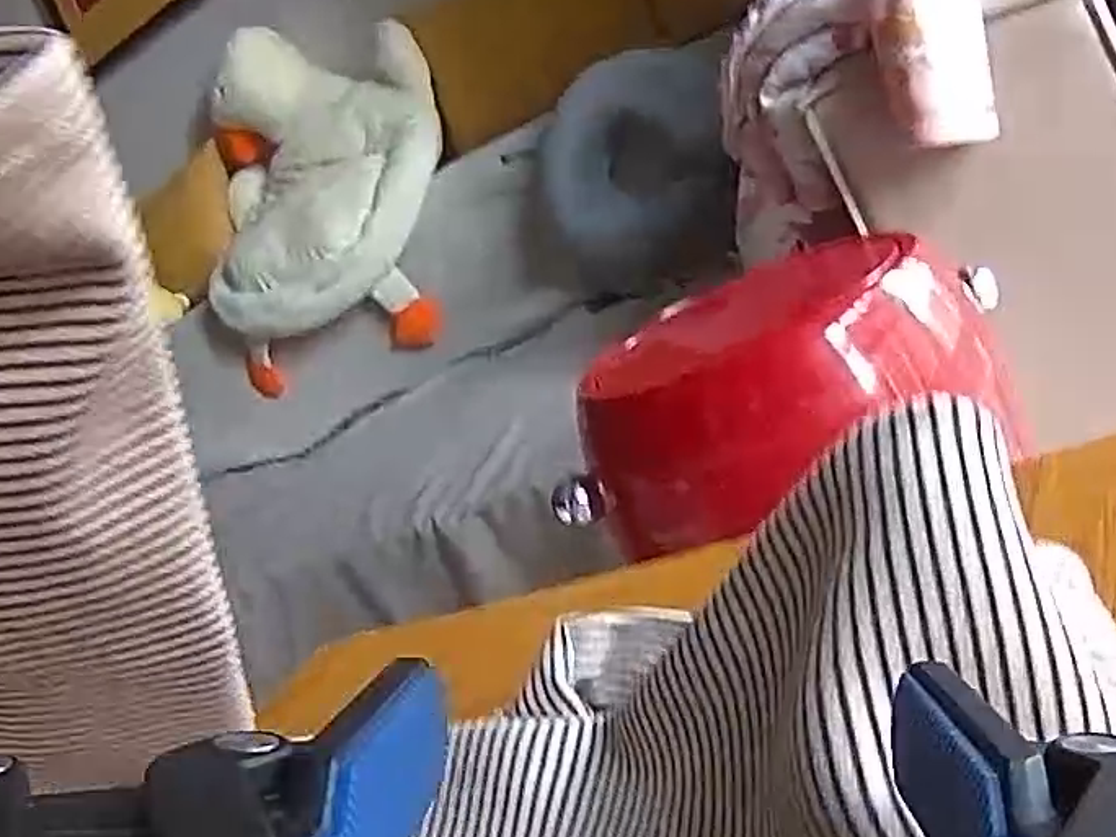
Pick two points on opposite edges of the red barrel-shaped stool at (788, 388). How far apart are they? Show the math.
Physical size: about 24.4 cm
Endpoints: (584, 449), (987, 329)
Size in the image = sqrt((987 - 584)^2 + (449 - 329)^2) = 420 px
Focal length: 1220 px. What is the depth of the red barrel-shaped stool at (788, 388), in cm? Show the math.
Depth = focal length * physical size / size in the image = 1220 * 24.4 / 420 = 70.9 cm
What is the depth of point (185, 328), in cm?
200.3
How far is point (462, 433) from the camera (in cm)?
132.3
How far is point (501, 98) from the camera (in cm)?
178.8
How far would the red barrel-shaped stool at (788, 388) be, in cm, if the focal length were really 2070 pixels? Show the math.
Depth = focal length * physical size / size in the image = 2070 * 24.4 / 420 = 120.3 cm
